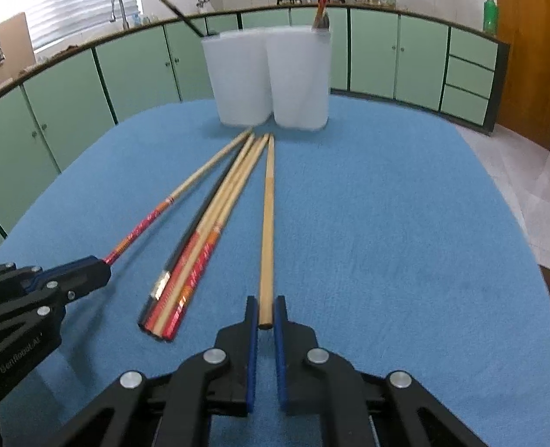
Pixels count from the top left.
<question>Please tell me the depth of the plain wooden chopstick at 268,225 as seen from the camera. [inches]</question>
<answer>7.1 in.</answer>
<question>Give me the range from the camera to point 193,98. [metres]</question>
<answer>1.682 m.</answer>
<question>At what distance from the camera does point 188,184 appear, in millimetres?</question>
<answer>230 mm.</answer>
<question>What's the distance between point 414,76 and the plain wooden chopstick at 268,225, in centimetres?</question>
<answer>198.7 cm.</answer>
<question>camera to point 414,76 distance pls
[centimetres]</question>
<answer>152.1 cm.</answer>
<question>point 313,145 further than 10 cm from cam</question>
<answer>Yes.</answer>
